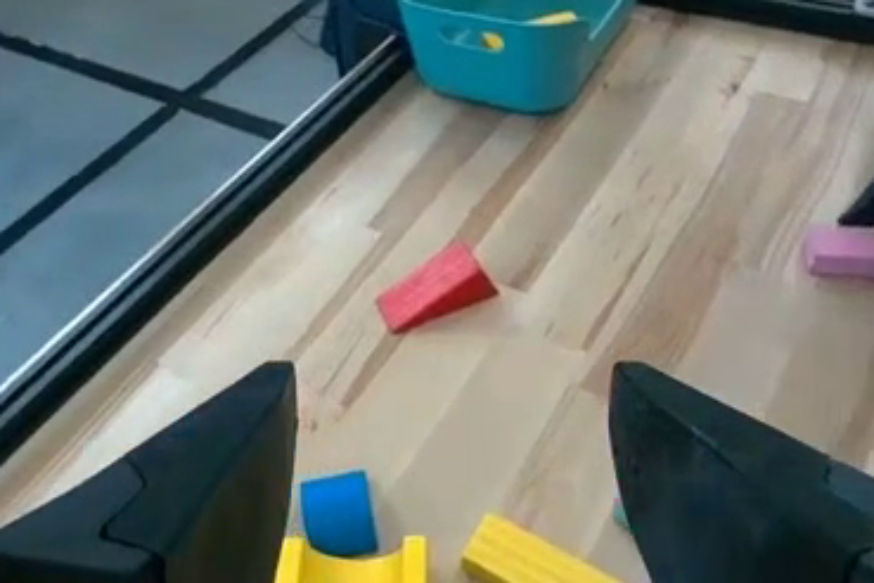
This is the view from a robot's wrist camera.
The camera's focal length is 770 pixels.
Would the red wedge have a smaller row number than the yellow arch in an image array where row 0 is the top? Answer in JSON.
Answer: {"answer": "yes"}
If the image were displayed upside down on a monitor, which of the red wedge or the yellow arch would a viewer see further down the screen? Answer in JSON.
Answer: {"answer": "the red wedge"}
